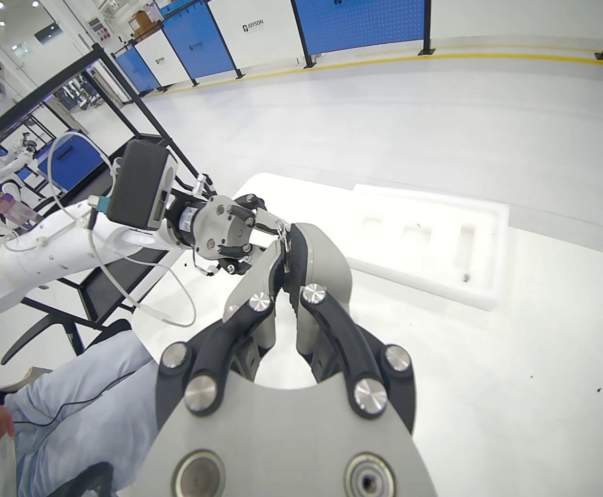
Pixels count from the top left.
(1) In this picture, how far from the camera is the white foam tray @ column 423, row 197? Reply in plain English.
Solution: The camera sees the white foam tray @ column 423, row 197 at a depth of 46.8cm.
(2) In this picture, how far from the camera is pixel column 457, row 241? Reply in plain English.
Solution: The camera sees pixel column 457, row 241 at a depth of 40.3cm.
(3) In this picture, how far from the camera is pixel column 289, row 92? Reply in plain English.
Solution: The camera sees pixel column 289, row 92 at a depth of 267.5cm.
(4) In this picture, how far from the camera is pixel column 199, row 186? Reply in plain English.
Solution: The camera sees pixel column 199, row 186 at a depth of 30.9cm.
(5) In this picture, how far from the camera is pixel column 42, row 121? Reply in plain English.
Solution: The camera sees pixel column 42, row 121 at a depth of 375.1cm.
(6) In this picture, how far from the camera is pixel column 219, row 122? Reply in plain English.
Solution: The camera sees pixel column 219, row 122 at a depth of 288.0cm.
